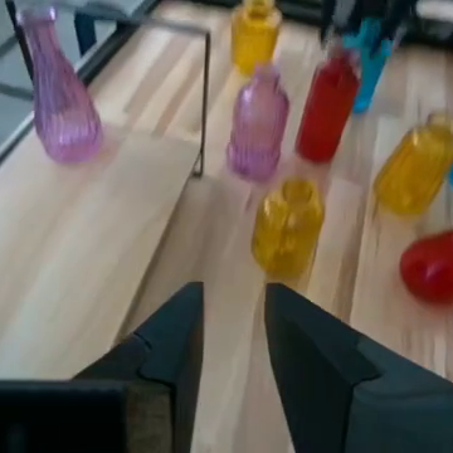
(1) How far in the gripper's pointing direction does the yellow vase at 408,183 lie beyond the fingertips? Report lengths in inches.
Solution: Close to 13.0 in.
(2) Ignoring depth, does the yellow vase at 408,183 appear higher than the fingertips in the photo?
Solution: Yes.
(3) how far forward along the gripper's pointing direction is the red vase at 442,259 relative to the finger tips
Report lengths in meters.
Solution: Looks like 0.234 m.
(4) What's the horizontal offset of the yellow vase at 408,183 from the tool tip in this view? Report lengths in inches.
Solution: Roughly 8.2 in right for the yellow vase at 408,183.
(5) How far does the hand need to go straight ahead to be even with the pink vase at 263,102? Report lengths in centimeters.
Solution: It's 34.7 cm.
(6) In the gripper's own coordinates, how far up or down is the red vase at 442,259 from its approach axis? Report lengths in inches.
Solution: For the arm to point straight at the red vase at 442,259, its up/down shift in the gripper's own frame is 3.6 in down.
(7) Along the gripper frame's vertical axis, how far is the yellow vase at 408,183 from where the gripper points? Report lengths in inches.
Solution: In the gripper's own frame, the vertical correction needed to align with the yellow vase at 408,183 is 1.8 in down.
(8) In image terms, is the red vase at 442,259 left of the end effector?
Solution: No.
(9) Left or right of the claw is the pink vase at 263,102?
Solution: My answer: right.
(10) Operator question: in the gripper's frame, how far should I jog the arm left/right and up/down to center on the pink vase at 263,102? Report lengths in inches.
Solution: Aligning the claw with the pink vase at 263,102 in the gripper's own frame takes 2.0 in right and 1.4 in up.
